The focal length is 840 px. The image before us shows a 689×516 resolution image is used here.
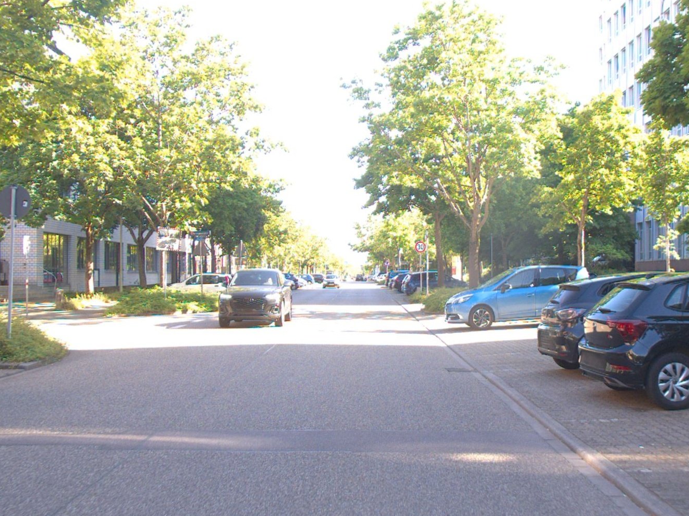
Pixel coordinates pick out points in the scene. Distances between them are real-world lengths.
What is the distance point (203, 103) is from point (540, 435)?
1201 inches

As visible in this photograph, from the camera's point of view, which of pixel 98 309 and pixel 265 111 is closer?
pixel 98 309

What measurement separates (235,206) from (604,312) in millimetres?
38223

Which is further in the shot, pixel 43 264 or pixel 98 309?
pixel 43 264

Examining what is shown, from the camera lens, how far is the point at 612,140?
99.5 feet

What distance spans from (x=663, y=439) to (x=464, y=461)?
207 centimetres

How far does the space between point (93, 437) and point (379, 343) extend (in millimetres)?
11652

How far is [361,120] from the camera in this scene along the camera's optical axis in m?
34.4

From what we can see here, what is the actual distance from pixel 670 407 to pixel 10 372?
33.3ft

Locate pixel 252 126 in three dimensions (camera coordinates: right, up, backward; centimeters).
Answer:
(-429, 591, -3973)

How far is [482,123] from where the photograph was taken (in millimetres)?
31479

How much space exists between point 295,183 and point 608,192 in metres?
15.3

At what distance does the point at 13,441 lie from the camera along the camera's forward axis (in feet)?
26.2

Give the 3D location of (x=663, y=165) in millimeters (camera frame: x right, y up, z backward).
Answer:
(9350, 2607, -24151)

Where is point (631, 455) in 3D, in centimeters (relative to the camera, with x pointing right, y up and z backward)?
(244, -161, -701)

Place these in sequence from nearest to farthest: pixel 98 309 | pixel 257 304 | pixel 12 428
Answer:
pixel 12 428
pixel 257 304
pixel 98 309

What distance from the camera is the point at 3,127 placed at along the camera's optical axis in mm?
21178

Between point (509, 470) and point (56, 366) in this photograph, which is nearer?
point (509, 470)

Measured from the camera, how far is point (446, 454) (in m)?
7.33

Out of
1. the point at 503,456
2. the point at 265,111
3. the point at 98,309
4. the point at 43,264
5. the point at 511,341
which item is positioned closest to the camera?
the point at 503,456

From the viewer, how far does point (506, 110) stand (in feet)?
112

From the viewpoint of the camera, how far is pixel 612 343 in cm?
958

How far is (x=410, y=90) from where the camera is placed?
115 ft
